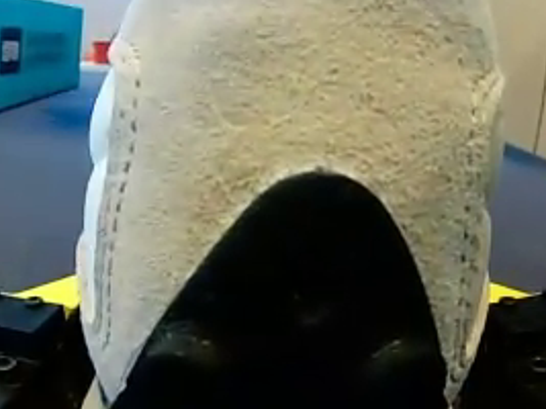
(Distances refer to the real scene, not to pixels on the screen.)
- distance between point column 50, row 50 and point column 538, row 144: 250.9 cm
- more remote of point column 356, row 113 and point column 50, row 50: Point column 50, row 50
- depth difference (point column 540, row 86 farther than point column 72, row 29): 145.7 cm
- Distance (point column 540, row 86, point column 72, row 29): 239.2 cm
